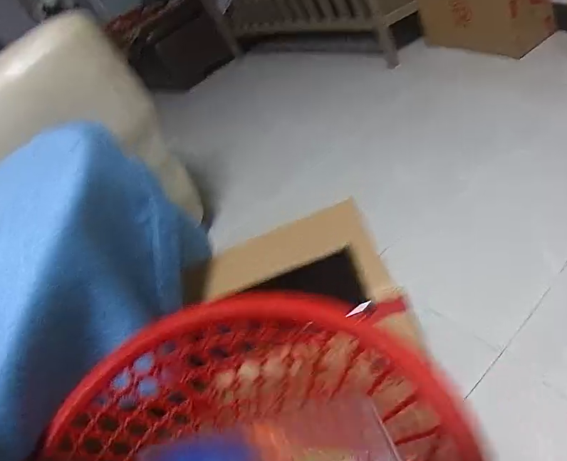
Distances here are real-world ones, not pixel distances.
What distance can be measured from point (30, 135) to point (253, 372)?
0.796m

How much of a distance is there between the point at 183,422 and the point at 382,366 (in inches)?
5.60

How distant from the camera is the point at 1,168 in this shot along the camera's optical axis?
0.626 m

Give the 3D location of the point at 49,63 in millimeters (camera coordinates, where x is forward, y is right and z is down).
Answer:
(758, -458, -370)

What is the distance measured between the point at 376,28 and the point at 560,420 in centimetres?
154.8

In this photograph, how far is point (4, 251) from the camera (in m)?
0.307

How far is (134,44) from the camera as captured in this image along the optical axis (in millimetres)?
2426

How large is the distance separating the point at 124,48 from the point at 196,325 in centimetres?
284.9

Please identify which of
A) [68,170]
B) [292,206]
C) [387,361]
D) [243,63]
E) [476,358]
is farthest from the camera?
[243,63]

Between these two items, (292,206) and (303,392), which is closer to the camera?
(303,392)

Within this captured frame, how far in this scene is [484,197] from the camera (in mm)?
1005

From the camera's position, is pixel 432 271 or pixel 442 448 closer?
pixel 442 448

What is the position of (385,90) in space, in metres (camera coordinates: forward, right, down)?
(1.586, 0.377, -0.550)

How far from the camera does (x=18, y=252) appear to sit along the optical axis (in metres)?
0.284

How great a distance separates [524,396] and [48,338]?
720mm

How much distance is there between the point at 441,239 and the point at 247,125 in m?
1.090

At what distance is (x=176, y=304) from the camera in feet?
1.180

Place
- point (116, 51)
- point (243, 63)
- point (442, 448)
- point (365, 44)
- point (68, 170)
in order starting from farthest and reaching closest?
point (243, 63)
point (365, 44)
point (116, 51)
point (68, 170)
point (442, 448)

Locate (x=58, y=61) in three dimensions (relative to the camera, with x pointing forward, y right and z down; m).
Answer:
(0.768, -0.443, -0.373)

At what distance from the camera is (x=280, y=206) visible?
1.295 metres

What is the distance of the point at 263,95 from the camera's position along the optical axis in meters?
1.997

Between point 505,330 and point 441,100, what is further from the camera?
point 441,100

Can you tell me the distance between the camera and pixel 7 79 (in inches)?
28.52
